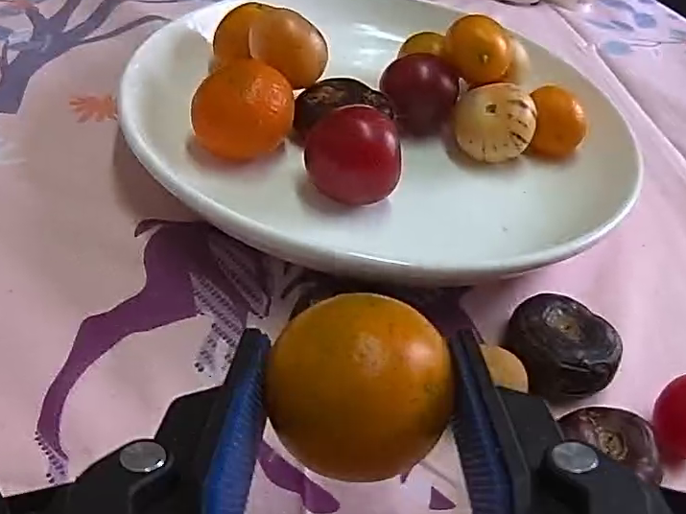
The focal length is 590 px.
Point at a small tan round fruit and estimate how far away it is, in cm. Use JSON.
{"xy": [495, 117], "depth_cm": 27.0}
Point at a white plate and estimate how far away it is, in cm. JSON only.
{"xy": [458, 221], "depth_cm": 25.2}
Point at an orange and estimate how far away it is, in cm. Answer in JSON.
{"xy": [362, 381], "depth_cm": 10.0}
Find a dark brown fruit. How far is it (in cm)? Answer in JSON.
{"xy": [569, 350], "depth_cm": 18.2}
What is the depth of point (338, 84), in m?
0.28
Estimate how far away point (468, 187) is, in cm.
27.3
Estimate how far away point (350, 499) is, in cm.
15.6
